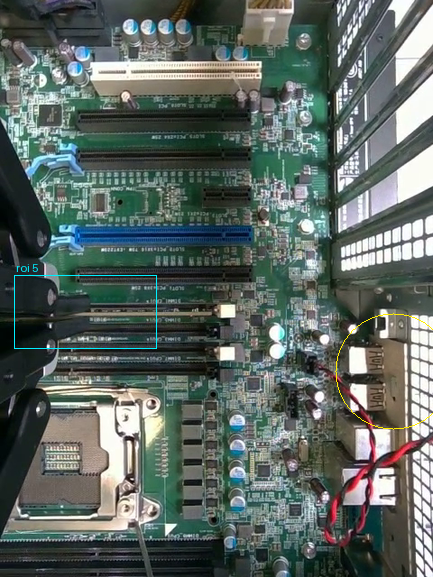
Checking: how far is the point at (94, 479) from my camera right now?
0.184 m
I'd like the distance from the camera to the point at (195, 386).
0.188 m
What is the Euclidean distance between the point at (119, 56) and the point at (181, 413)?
0.194 m
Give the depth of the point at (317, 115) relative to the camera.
0.190 m
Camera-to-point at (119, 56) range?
0.189 m
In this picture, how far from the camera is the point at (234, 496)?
0.180 m
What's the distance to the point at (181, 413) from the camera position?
0.188 m
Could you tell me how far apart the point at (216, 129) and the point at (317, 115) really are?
0.055 m
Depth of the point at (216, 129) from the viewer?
0.188 m
